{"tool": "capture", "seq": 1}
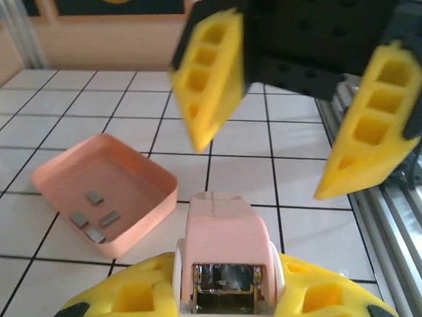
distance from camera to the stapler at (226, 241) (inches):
3
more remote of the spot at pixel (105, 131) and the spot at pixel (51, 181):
spot at pixel (105, 131)
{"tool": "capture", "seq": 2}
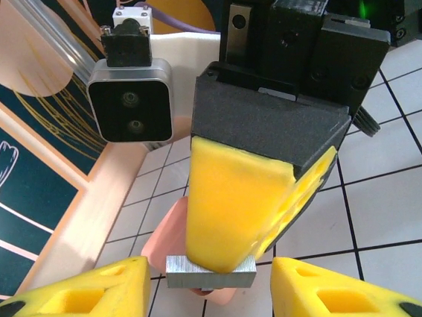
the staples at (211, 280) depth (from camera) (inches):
4
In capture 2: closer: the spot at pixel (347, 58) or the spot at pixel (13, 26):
spot at pixel (347, 58)
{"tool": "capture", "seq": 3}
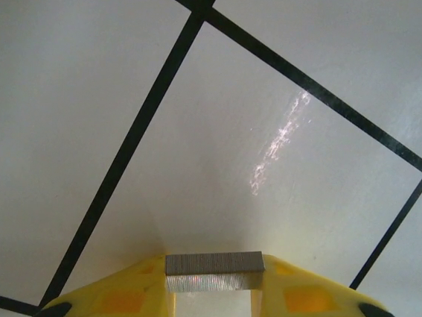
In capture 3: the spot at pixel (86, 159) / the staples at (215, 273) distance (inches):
2
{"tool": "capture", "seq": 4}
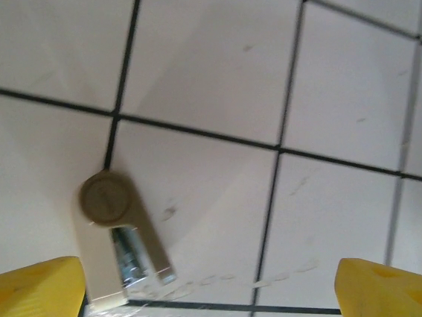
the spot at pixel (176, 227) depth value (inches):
7
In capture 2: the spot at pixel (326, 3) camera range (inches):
4
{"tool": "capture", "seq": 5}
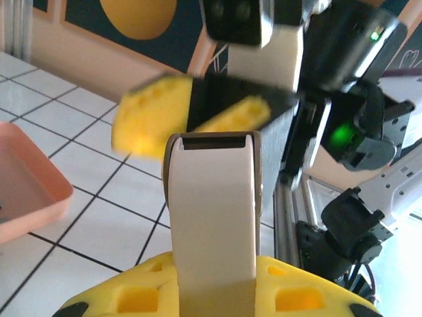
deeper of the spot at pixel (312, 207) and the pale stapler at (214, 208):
spot at pixel (312, 207)
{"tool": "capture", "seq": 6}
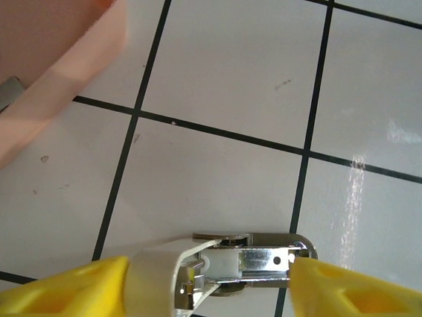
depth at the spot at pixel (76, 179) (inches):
6
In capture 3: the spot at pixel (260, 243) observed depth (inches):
4
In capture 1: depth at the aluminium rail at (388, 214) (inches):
15
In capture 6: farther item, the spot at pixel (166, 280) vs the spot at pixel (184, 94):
spot at pixel (184, 94)
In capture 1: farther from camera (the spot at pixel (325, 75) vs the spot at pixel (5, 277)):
spot at pixel (5, 277)
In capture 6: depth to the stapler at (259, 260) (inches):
6
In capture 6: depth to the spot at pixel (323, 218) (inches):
7
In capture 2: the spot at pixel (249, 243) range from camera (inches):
3
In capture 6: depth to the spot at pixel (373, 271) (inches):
6
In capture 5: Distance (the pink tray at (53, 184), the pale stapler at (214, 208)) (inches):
15
